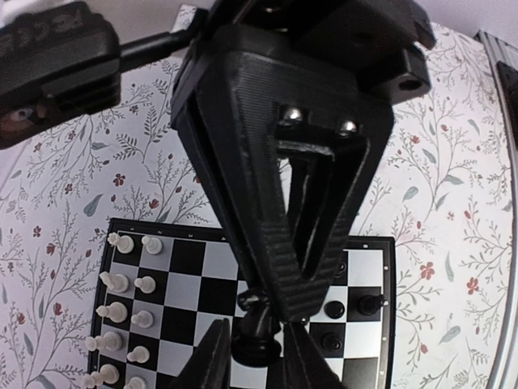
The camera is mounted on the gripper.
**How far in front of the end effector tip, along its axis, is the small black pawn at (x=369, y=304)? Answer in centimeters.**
8.2

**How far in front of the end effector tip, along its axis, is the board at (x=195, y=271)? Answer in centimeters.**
11.8

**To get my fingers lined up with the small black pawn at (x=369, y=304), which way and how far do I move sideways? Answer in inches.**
3.7 to the right

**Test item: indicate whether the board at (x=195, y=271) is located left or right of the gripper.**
left

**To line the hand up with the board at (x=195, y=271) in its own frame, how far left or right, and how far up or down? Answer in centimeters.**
5.5 to the left; 7.9 down

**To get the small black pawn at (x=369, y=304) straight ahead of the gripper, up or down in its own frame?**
down

